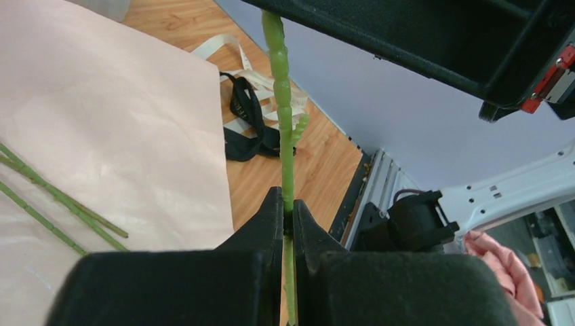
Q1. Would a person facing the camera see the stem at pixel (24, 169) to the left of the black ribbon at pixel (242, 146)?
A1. no

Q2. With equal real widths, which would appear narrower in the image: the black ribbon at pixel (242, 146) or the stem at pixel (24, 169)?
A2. the black ribbon

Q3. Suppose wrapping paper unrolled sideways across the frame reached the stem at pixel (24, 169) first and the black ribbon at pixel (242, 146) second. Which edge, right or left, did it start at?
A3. left

